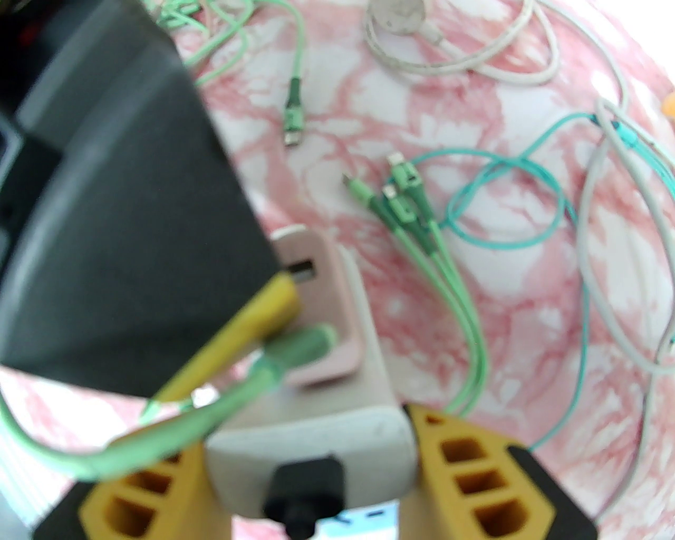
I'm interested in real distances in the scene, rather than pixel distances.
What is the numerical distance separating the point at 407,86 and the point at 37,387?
325 mm

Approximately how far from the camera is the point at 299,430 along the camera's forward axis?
2.53 inches

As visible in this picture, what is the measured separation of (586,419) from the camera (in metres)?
0.13

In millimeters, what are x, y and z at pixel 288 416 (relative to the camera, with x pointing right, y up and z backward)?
(-6, -34, -69)

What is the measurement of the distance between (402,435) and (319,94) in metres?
0.17

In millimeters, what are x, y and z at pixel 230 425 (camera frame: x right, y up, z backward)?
(-19, -37, -69)

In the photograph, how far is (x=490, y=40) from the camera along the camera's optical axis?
173 mm

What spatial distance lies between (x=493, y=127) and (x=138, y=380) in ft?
0.64

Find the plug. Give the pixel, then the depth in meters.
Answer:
(327, 296), 0.086 meters

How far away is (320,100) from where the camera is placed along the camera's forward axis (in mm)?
180

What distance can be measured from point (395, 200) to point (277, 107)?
85 mm

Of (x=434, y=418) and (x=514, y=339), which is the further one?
(x=514, y=339)

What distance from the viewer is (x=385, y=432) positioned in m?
0.06

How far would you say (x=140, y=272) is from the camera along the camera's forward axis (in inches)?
1.68

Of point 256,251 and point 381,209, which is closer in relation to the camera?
point 256,251

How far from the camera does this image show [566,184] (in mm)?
155

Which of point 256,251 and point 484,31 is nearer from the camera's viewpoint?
point 256,251

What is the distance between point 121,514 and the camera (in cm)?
4.4

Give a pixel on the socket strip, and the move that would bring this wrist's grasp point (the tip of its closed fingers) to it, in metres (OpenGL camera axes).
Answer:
[369,369], offset (0.012, 0.019, 0.002)
